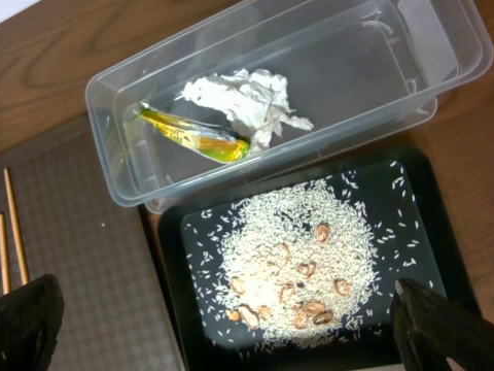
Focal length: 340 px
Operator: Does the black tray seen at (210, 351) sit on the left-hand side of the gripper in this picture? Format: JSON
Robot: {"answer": true}
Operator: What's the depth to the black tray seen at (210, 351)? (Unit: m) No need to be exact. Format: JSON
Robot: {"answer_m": 0.37}
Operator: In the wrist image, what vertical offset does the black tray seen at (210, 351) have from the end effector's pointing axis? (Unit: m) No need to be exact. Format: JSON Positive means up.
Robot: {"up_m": -0.25}
